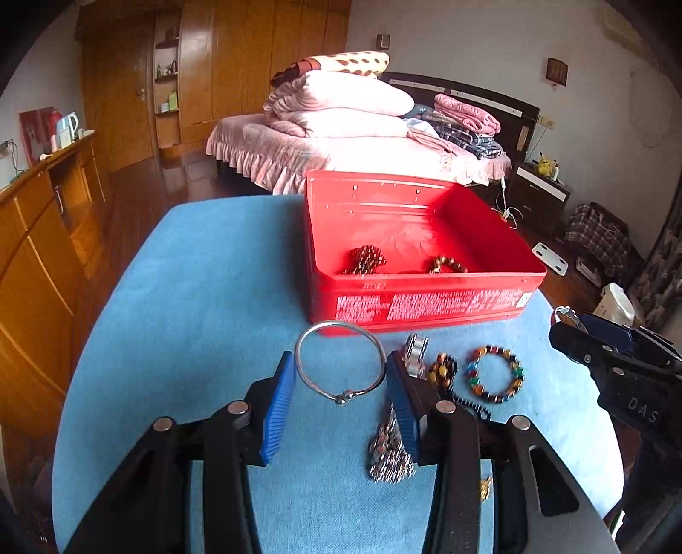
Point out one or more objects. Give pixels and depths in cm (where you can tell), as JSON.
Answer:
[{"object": "multicoloured bead bracelet", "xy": [497, 373]}, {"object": "metal-link watch band", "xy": [390, 452]}, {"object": "silver bangle", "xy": [307, 375]}, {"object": "bed", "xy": [341, 141], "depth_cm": 98.2}, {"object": "red tin box", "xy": [426, 298], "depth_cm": 20.6}]

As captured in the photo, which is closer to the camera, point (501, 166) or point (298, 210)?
point (298, 210)

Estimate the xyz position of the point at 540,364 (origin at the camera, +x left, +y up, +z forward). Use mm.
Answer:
(-213, -79, 211)

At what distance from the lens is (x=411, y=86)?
218.5 cm

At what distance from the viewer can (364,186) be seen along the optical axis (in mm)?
361

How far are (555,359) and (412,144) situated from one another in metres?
1.262

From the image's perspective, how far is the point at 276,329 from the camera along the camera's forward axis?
0.736ft

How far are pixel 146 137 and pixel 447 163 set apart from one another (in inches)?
139.84

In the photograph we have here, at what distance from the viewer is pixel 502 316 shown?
0.250 m

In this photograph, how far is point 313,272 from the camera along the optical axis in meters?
0.197

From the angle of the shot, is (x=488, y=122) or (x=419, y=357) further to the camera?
(x=488, y=122)

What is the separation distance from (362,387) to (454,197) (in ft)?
1.111

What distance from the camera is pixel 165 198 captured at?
1.587 meters

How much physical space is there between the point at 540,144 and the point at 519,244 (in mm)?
2329

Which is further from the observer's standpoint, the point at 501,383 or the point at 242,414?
the point at 501,383

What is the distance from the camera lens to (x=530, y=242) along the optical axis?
59.44 inches

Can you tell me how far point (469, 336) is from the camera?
0.772 ft

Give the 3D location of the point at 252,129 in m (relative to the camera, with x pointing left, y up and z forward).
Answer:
(0.500, 0.910, 1.222)
